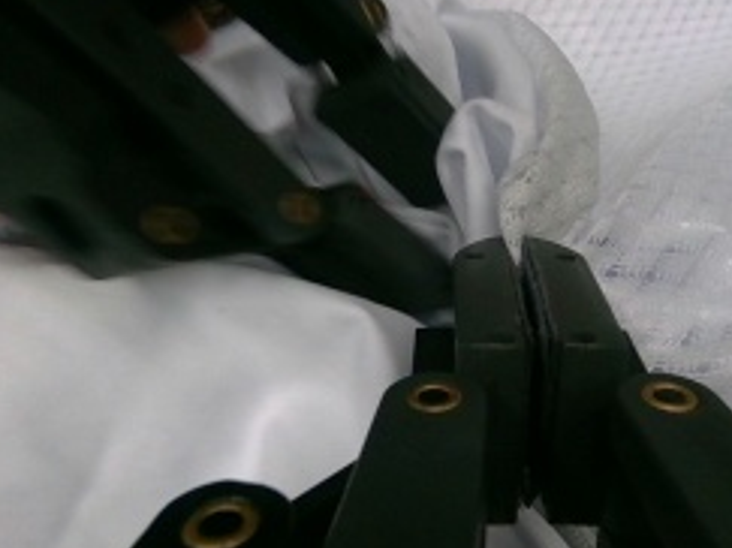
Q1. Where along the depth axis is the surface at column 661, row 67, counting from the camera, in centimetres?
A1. 24.2 cm

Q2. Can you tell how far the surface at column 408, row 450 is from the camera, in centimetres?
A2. 6.4 cm

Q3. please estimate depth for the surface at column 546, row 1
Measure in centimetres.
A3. 26.0 cm

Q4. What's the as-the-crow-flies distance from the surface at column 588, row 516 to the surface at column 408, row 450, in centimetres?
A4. 3.2 cm

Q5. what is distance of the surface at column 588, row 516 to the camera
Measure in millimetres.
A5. 80 mm

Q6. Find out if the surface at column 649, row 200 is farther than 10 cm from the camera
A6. Yep

